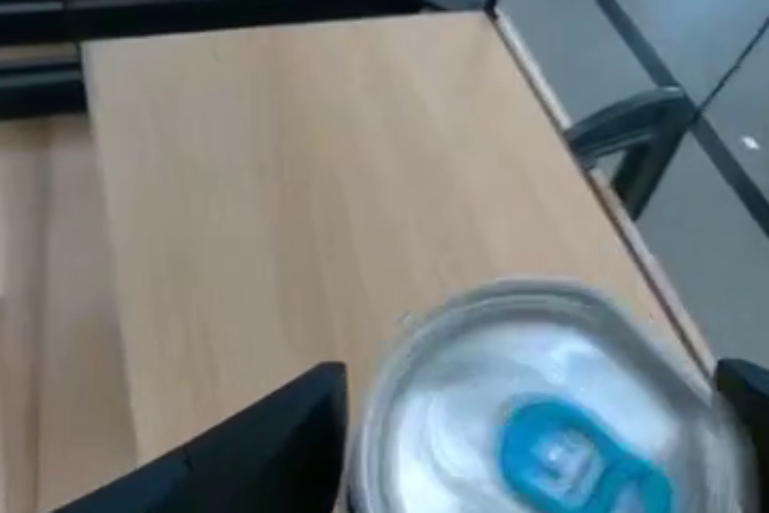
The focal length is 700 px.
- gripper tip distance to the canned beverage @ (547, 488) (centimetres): 2.0
